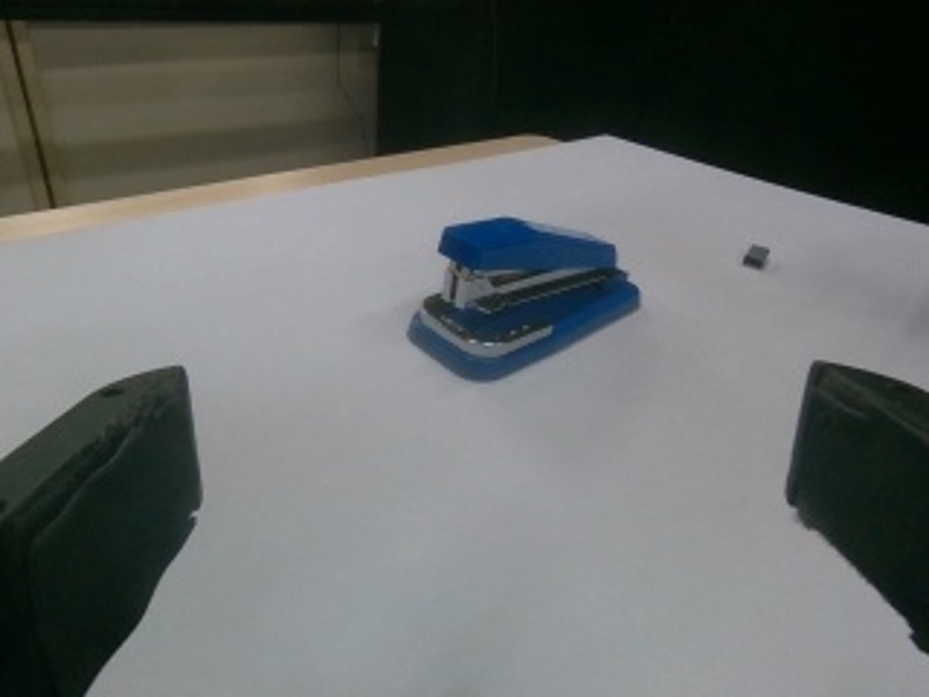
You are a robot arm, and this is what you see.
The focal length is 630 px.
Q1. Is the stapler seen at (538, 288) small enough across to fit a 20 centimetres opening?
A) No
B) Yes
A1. B

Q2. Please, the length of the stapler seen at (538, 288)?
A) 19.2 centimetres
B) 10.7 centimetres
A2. B

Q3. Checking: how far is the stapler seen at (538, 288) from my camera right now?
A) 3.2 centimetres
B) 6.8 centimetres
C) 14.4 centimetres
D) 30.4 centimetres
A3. D

